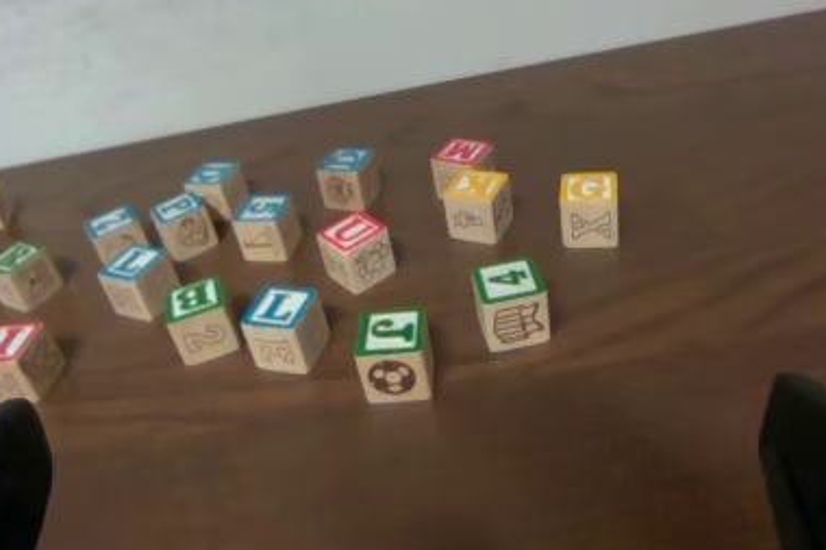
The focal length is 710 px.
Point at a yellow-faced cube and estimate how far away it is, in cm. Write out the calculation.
Position in the image: (477, 201)
Edges: (478, 170), (478, 242)
Size in pixels = 242 − 170 = 72 px
Actual size ≈ 4.2 cm
Depth = focal length × actual size ÷ size in pixels = 710 × 4.2 ÷ 72 = 41.4 cm
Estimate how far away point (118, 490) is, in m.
0.308
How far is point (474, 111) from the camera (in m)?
0.563
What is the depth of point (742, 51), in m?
0.566
